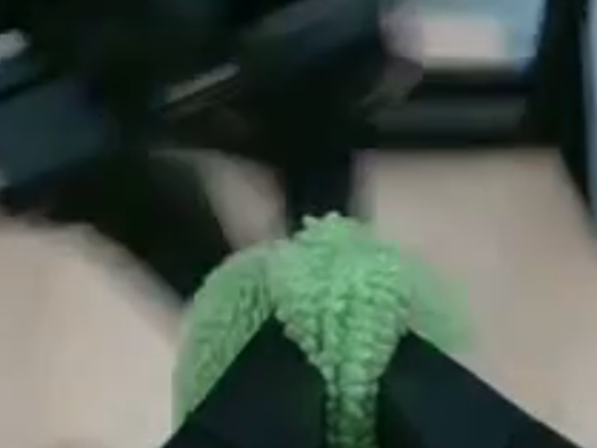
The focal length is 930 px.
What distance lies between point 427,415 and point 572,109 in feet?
1.593

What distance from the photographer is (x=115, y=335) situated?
432mm

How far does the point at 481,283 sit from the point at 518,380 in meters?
0.066

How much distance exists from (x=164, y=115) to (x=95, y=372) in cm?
28.2

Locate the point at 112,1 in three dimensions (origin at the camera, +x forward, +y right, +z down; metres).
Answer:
(0.144, -0.030, -0.035)

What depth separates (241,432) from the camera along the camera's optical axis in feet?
0.239

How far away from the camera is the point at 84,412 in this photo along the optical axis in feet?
1.294

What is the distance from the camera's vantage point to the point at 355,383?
89 millimetres

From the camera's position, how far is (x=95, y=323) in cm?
43.9

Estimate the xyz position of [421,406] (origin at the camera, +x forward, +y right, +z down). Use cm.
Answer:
(7.9, 1.0, 1.5)

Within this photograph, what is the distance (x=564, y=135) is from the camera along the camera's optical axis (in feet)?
1.792

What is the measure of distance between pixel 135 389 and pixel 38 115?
0.270m

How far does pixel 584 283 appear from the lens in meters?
0.467

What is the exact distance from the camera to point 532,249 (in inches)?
19.20

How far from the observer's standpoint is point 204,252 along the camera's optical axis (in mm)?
165

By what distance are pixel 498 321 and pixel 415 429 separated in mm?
380

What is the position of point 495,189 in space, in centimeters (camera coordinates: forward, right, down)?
(53.0, 11.0, -2.0)
